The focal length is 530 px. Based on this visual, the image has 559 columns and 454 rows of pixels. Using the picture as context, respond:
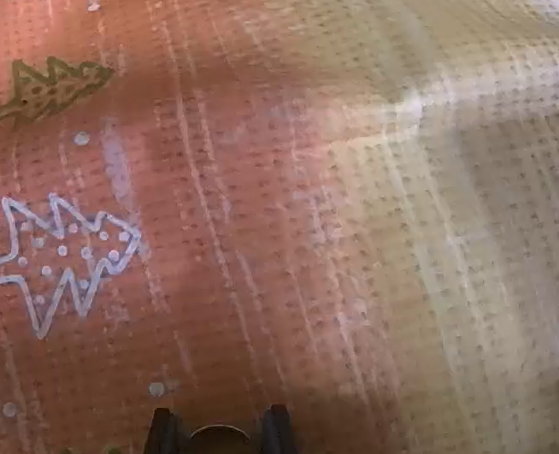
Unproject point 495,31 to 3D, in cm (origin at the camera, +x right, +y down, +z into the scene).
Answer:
(7.0, -6.4, 15.2)

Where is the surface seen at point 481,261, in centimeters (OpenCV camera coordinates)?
(5.3, 0.8, 13.1)

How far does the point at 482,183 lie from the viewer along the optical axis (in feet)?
0.451

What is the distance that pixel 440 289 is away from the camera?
0.129 m

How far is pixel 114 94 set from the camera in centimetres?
14.2

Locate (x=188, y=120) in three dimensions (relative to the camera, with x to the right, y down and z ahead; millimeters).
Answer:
(-22, -27, 129)

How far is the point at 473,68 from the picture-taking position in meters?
0.144

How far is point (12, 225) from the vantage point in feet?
0.399

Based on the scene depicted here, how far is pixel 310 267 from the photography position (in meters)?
0.130

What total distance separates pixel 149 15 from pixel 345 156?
0.079 m

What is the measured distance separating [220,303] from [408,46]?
92mm

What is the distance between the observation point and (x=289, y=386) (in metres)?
0.120

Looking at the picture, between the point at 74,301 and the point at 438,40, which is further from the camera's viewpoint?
the point at 438,40

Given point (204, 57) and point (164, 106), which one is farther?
point (204, 57)

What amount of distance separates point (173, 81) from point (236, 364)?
7.9cm

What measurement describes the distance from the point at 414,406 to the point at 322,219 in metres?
0.052

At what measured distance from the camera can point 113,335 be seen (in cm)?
12.1

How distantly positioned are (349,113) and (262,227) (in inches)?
1.49

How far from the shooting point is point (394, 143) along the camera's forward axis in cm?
14.0

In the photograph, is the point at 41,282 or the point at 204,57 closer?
the point at 41,282

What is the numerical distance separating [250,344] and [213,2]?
0.352 ft
